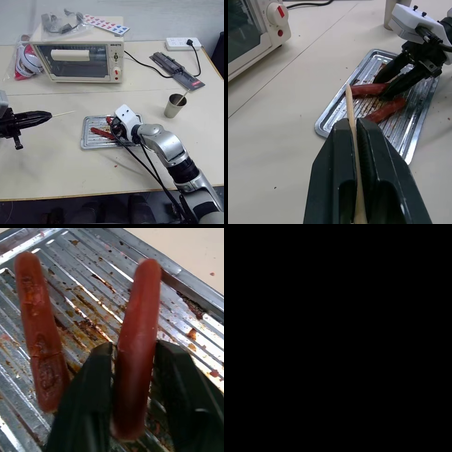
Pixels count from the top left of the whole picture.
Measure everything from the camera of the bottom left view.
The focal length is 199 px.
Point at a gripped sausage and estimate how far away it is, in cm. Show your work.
Pixel: (133, 347)
Edge pixels: (126, 439), (145, 259)
Span in the image = sqrt((145 - 126)^2 + (439 - 259)^2) = 181 px
Real span ≈ 9.2 cm
Depth = focal length * real span / span in the image = 199 * 9.2 / 181 = 10.1 cm
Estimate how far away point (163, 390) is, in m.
0.09
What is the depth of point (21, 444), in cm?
9.5
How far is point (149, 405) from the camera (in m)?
0.10
